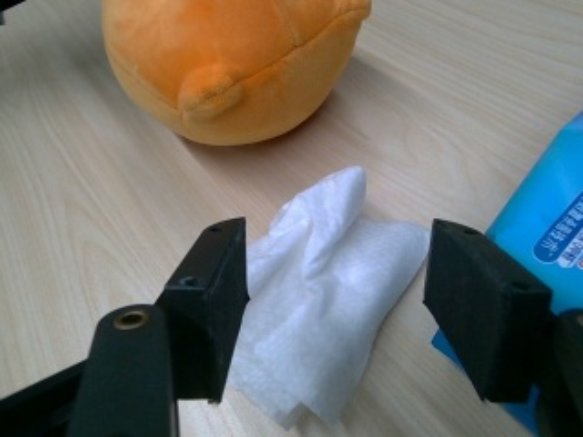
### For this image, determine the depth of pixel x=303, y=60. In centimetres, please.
Roughly 18.5 centimetres.

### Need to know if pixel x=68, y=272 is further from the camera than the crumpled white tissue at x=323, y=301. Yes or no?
Yes.

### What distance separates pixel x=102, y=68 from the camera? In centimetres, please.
Roughly 33.5 centimetres.

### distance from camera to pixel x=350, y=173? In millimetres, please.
Roughly 166 millimetres.

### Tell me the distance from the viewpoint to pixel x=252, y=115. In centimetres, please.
Roughly 19.3 centimetres.

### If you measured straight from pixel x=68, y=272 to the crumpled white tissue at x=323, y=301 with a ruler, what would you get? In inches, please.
Roughly 5.8 inches.

